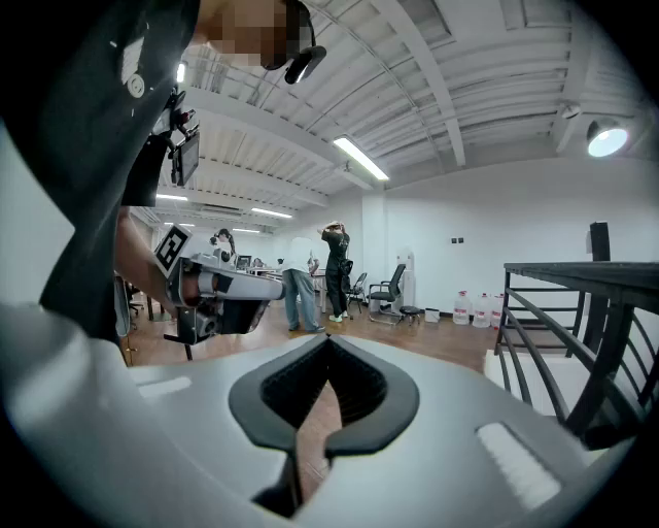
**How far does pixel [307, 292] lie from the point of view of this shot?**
190.5cm

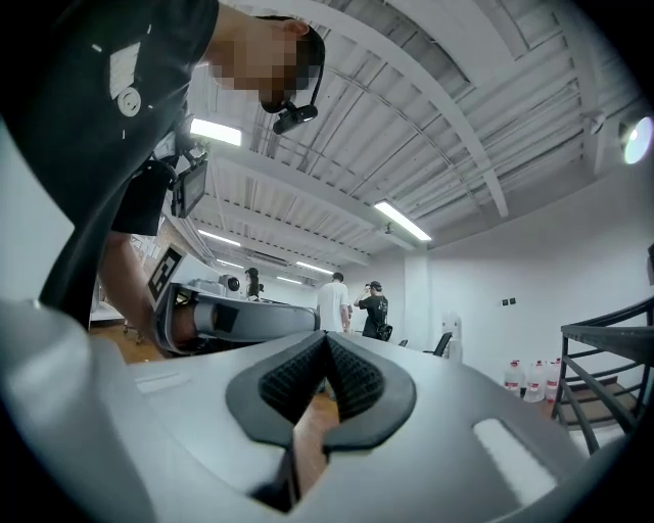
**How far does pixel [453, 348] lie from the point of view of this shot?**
141.0cm

